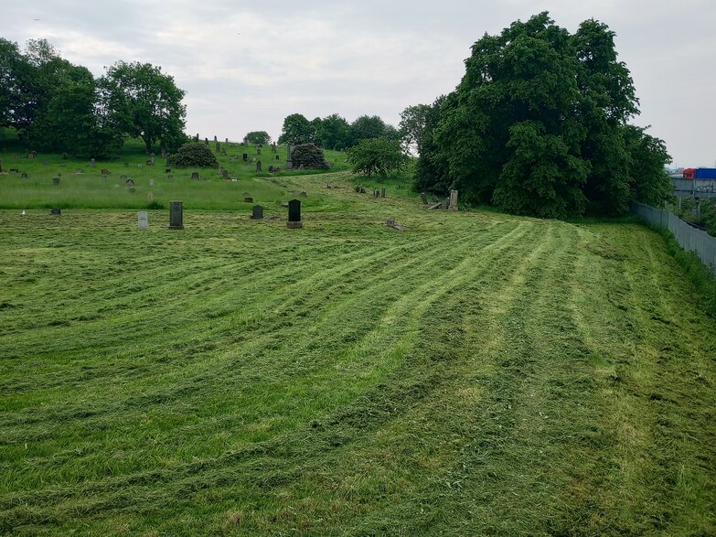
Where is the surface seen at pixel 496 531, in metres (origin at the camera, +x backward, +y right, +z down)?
(-3.92, 1.03, 1.95)

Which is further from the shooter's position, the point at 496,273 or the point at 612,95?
the point at 612,95

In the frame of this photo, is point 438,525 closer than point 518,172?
Yes

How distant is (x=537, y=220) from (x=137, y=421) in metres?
25.5

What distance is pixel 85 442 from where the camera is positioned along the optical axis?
4920 mm

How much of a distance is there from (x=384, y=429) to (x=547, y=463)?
1.56 metres

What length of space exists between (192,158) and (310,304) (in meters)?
42.1

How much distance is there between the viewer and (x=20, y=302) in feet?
30.8

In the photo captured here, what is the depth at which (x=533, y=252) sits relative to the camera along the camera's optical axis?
55.6ft

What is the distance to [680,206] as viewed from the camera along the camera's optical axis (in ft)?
153

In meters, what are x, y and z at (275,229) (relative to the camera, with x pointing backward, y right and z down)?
(-20.08, -3.13, -1.50)

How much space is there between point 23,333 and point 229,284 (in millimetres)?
4146

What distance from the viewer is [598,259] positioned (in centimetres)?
1634

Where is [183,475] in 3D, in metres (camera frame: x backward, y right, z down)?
(-4.44, -1.47, 1.74)

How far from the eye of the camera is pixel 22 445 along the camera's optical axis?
15.9ft

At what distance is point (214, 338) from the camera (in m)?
7.85

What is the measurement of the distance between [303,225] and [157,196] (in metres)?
11.9

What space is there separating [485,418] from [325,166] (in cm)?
5229

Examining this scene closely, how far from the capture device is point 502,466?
4.73 m

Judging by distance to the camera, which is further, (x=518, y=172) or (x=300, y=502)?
(x=518, y=172)

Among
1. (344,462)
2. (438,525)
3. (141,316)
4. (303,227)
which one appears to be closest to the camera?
(438,525)

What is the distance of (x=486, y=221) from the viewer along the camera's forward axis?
82.2ft

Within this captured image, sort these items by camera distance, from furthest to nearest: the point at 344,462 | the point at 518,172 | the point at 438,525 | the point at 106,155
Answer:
the point at 106,155
the point at 518,172
the point at 344,462
the point at 438,525
